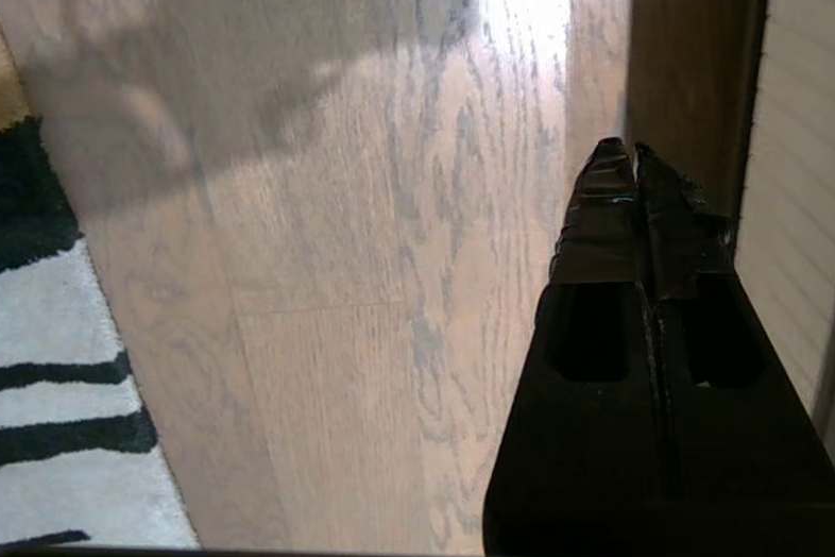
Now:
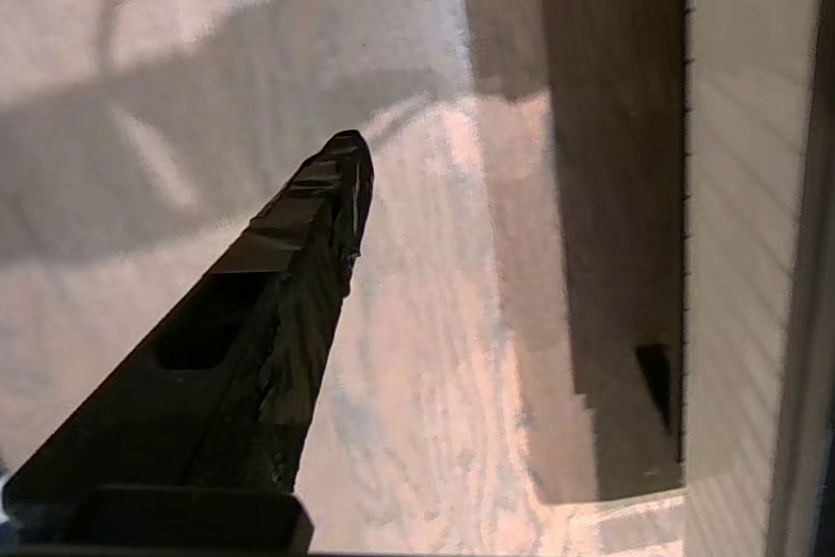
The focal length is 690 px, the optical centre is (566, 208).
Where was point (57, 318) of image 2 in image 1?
[201, 238]
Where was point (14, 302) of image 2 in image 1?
[168, 221]
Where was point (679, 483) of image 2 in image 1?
hidden
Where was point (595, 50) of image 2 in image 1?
[666, 45]
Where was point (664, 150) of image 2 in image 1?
[710, 131]
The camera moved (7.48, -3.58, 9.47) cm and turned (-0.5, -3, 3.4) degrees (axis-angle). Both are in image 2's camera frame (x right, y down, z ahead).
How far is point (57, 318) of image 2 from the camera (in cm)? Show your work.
Match in image 1: (201, 238)
Lens distortion: small
Without the rotation = (201, 238) rotated by (0.5, 3, -3.4) degrees = (248, 251)
Parallax in x = 248 - 57 = 191 px
Pixels from centre = 248 - 566 = -318 px
Depth = (focal length * move right - pixels from centre * move ahead) / parallax = (690 * 7.48 - (-318) * 9.47) / 191 = (5161.2 - (-3011.46)) / 191 = 8172.66 / 191 = 42.8 cm
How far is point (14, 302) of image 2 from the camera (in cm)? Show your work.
Match in image 1: (168, 221)
Lens distortion: small
Without the rotation = (168, 221) rotated by (0.5, 3, -3.4) degrees = (216, 237)
Parallax in x = 216 - 14 = 202 px
Pixels from centre = 216 - 566 = -350 px
Depth = (focal length * move right - pixels from centre * move ahead) / parallax = (690 * 7.48 - (-350) * 9.47) / 202 = (5161.2 - (-3314.5)) / 202 = 8475.7 / 202 = 42.0 cm
